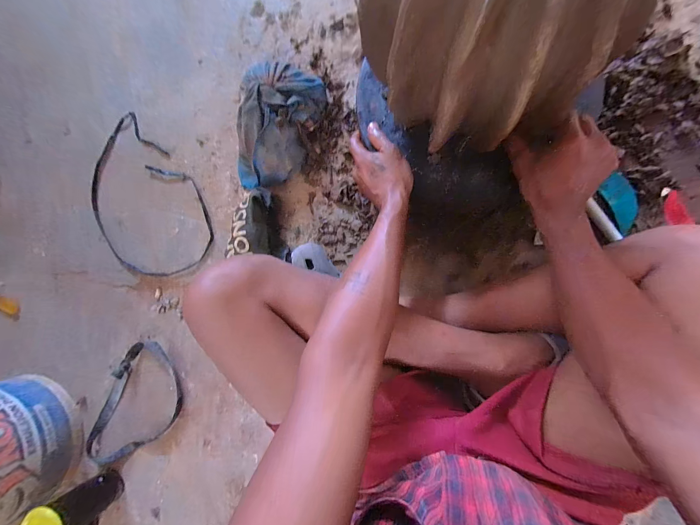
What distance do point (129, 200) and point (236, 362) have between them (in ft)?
1.687

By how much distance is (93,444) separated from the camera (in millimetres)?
648

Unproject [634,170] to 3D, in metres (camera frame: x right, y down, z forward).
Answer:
(0.454, -0.147, 0.474)

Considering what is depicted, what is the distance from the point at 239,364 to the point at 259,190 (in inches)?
12.32

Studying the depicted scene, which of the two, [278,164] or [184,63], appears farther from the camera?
[184,63]

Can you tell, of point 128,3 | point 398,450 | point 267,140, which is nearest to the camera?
point 398,450

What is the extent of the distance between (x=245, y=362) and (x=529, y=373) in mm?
364

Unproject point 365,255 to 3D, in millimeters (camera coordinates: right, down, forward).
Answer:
(19, -8, 365)

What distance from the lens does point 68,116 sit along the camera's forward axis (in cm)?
65.6

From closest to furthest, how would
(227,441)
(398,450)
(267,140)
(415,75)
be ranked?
(415,75) < (398,450) < (267,140) < (227,441)

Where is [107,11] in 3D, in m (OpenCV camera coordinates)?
(-0.563, -0.583, 0.690)

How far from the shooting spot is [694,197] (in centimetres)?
46.5

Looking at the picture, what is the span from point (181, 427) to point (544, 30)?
804 mm

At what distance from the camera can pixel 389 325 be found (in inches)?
13.03

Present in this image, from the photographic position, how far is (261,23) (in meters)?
0.612

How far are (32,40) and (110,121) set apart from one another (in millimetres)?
389

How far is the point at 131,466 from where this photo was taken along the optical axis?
637mm

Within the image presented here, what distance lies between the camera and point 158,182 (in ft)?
2.072

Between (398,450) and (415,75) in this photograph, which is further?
(398,450)

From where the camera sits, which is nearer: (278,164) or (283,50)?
(278,164)

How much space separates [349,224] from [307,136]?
182 mm

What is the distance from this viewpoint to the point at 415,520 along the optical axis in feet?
0.740

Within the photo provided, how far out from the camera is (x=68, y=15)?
729 mm
